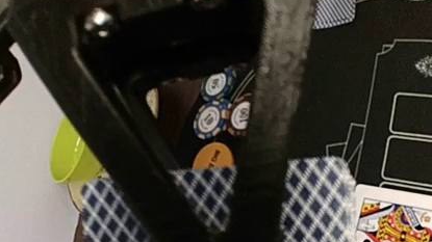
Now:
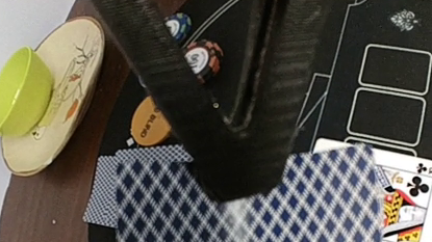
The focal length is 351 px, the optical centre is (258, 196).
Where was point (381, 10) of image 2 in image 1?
[406, 58]
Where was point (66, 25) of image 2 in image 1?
hidden
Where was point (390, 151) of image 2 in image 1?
[419, 193]
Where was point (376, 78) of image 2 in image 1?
[404, 126]
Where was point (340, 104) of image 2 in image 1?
[375, 152]
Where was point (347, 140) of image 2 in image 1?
[381, 185]
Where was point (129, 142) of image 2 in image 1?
hidden
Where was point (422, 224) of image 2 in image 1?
out of view
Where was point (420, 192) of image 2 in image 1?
out of view
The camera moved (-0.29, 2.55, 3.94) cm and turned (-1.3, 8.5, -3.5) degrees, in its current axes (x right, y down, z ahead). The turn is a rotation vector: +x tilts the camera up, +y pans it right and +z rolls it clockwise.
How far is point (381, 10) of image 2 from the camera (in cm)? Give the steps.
Match in image 1: (406, 58)
Lens distortion: too large to triangulate
Depth by eye ≈ 22.0 cm
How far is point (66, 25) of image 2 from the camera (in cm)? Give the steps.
Match in image 1: hidden, so can't triangulate
Depth by eye ≈ 35.3 cm
